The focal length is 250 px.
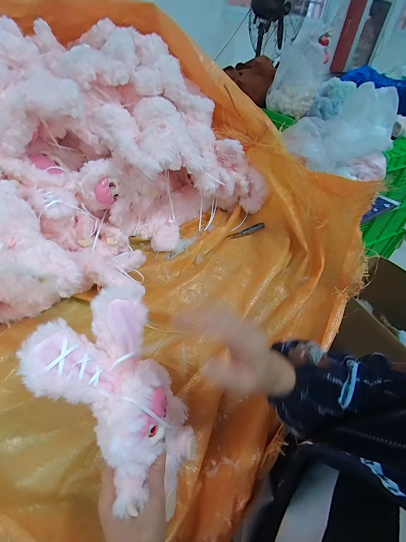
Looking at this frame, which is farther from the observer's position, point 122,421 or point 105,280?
point 105,280

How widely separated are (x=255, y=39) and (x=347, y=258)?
6.084 feet

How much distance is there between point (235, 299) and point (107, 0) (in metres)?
0.68

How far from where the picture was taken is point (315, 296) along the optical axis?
0.52 metres

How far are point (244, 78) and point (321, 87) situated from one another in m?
0.34

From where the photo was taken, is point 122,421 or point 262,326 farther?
point 262,326

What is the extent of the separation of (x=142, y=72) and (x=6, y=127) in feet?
0.82

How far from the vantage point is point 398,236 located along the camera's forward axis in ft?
3.98

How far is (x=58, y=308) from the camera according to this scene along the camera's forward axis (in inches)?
16.41

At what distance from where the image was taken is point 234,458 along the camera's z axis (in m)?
0.33

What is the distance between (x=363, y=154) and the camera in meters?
0.74

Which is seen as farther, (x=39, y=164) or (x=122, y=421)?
(x=39, y=164)

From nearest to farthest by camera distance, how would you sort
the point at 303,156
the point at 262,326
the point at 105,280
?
the point at 105,280 < the point at 262,326 < the point at 303,156

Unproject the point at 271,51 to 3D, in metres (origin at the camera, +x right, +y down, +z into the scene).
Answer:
(0.453, -1.453, 1.649)

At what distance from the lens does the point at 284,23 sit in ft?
5.12

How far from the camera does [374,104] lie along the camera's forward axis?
0.70m

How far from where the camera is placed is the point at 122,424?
0.23 m

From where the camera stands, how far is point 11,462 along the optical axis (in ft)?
0.93

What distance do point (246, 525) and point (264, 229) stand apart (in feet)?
1.68

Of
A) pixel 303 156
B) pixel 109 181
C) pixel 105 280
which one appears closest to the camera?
pixel 105 280

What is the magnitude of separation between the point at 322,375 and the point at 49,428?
333 mm

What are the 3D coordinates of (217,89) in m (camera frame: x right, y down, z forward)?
(0.033, -0.402, 0.553)

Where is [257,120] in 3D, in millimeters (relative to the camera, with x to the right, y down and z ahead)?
(120, -331, 546)
